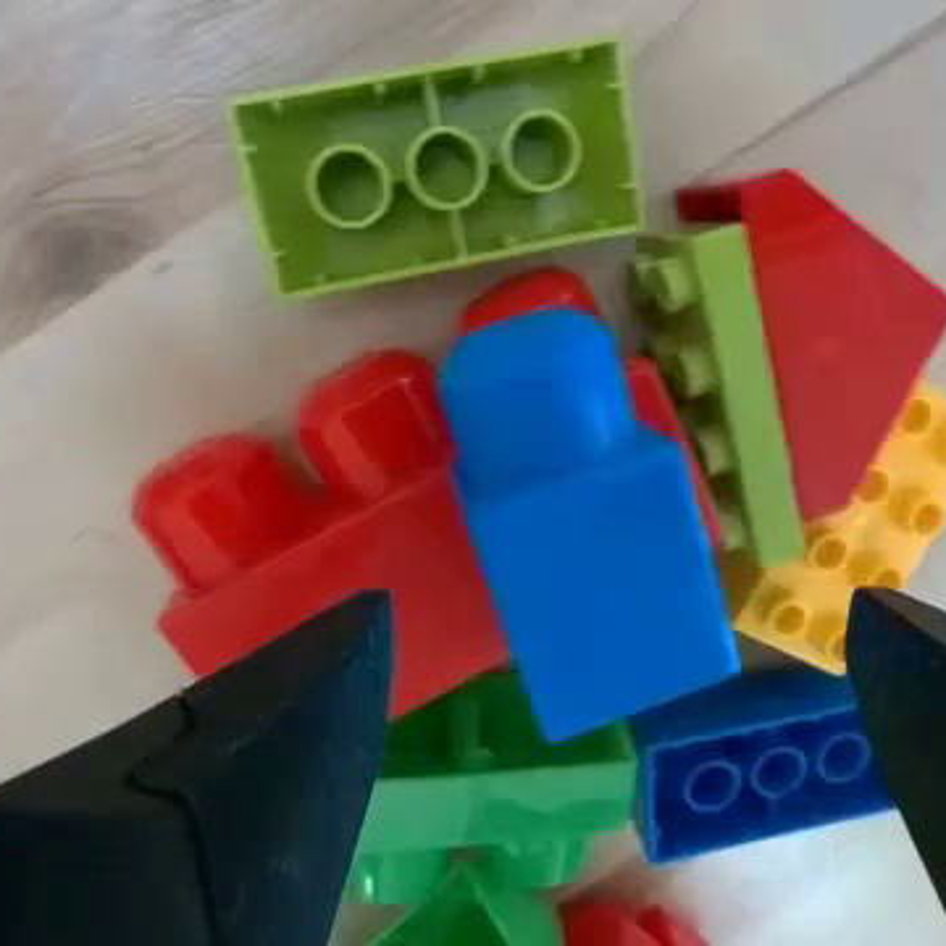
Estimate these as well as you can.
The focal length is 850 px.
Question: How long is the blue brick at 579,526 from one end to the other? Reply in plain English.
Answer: Looks like 6.3 cm.

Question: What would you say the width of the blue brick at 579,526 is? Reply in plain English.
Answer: Around 3.2 cm across.

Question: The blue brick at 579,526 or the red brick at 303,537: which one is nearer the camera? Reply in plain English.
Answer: The blue brick, by the look of it.

